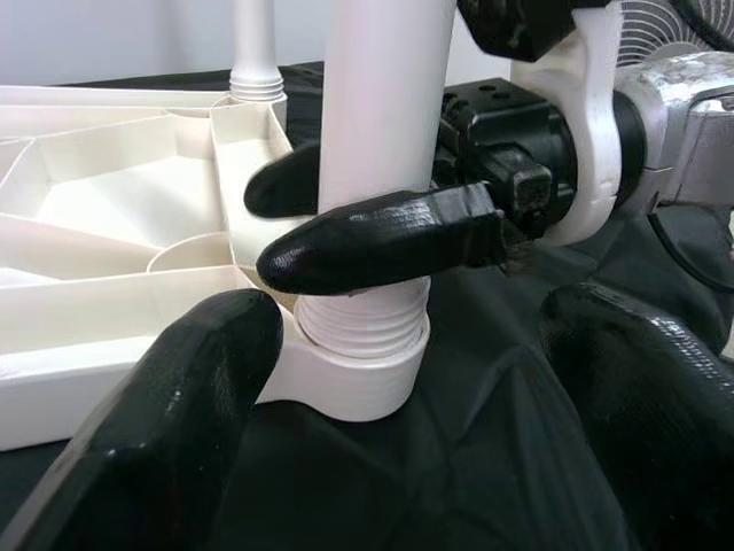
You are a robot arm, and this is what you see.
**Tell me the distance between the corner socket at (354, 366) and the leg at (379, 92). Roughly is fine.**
4 inches

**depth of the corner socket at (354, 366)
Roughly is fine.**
7 inches

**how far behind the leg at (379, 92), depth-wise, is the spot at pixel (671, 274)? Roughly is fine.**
7 inches

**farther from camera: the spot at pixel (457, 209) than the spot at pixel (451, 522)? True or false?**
false

